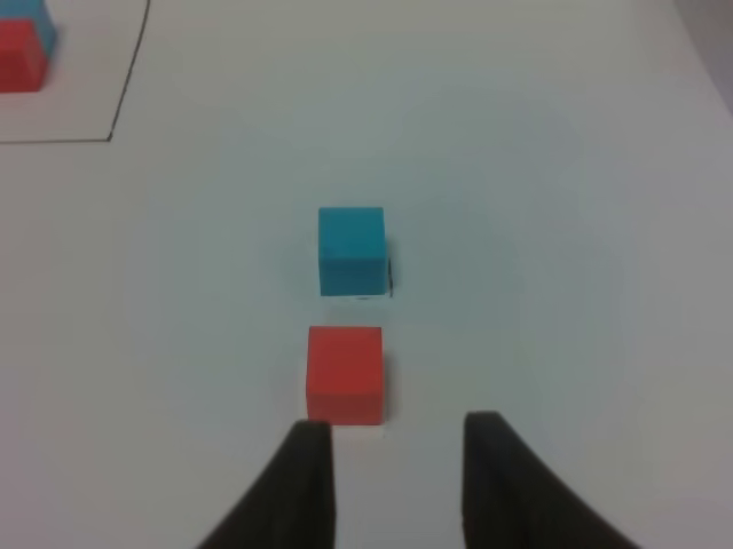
Question: How far back from the lens is the red block at (345, 386)?
A: 35.9 centimeters
B: 55.5 centimeters
C: 23.3 centimeters
Answer: A

Question: Estimate the blue block at (352, 239)'s real width, not how big it looks in the image.
A: 6.2 centimeters
B: 4.0 centimeters
Answer: B

Question: How wide does the hand have to open to take the red block at (345, 386)?
A: 3.9 centimeters
B: 13.2 centimeters
C: 8.8 centimeters
D: 5.9 centimeters
Answer: A

